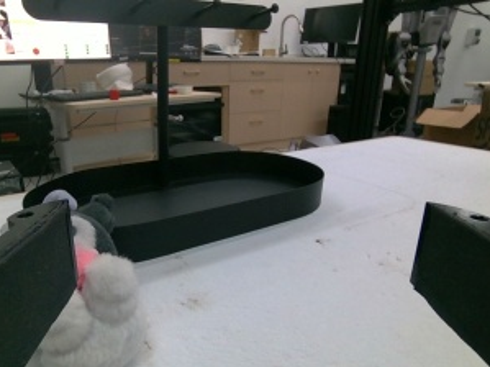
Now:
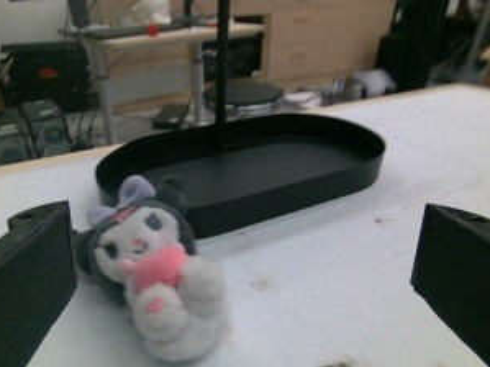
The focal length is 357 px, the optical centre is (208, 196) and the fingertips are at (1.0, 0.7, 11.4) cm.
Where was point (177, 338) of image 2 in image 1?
[76, 346]
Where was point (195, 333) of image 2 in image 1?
[100, 341]
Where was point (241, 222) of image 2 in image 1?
[177, 246]
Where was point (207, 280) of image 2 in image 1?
[114, 277]
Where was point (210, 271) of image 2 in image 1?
[119, 268]
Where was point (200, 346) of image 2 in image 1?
[105, 357]
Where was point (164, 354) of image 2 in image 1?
out of view
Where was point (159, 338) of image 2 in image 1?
[53, 346]
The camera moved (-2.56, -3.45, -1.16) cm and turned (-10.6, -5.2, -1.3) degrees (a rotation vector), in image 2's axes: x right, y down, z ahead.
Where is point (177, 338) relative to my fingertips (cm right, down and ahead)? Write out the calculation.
In image 1: (76, 346)
Lens distortion: small
Corrected for the turn = (76, 346) rotated by (10.6, 5.2, 1.3) degrees = (116, 268)
Parallax in y = 268 - 338 = -70 px
Pixels from centre = 268 - 196 = 72 px
Depth = (focal length * move down - pixels from centre * move ahead) / parallax = (357 * (-3.45) - 72 * (-1.16)) / (-70) = (-1231.65 - (-83.52)) / (-70) = -1148.13 / (-70) = 16.4 cm
Right of the camera = (x - centre x) * depth / focal length = (177 - 208) * 16.4 / 357 = -1.4 cm
Down from the camera = (y - centre y) * depth / focal length = (338 - 196) * 16.4 / 357 = 6.5 cm
Offset = (right, down, depth) - fingertips = (-1.4, 6.5, 16.4) - (1.0, 0.7, 11.4) = (-2.4, 5.8, 5.0) cm
Between the fingers? no
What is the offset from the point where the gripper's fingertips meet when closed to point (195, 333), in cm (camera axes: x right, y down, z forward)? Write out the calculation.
In image 1: (100, 341)
Lens distortion: small
Corrected for the turn = (100, 341) rotated by (10.6, 5.2, 1.3) degrees = (137, 264)
Parallax in y = 264 - 333 = -69 px
Pixels from centre = 264 - 196 = 68 px
Depth = (focal length * move down - pixels from centre * move ahead) / parallax = (357 * (-3.45) - 68 * (-1.16)) / (-69) = (-1231.65 - (-78.88)) / (-69) = -1152.77 / (-69) = 16.7 cm
Right of the camera = (x - centre x) * depth / focal length = (195 - 208) * 16.7 / 357 = -0.6 cm
Down from the camera = (y - centre y) * depth / focal length = (333 - 196) * 16.7 / 357 = 6.4 cm
Offset = (right, down, depth) - fingertips = (-0.6, 6.4, 16.7) - (1.0, 0.7, 11.4) = (-1.6, 5.7, 5.3) cm
Between the fingers? no
